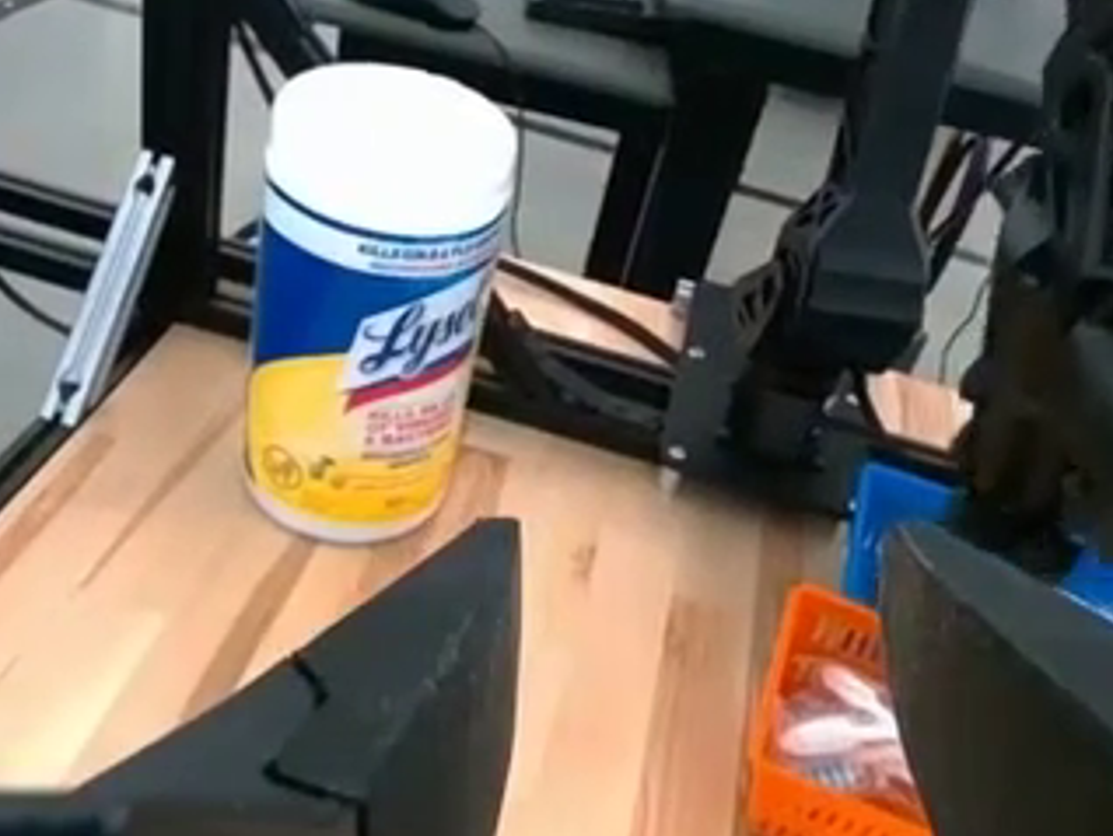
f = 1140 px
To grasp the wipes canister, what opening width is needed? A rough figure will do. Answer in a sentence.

My estimate is 10 cm.

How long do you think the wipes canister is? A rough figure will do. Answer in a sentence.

It's about 22 cm long.

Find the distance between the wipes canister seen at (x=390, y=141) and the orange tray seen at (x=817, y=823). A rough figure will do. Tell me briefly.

33 cm

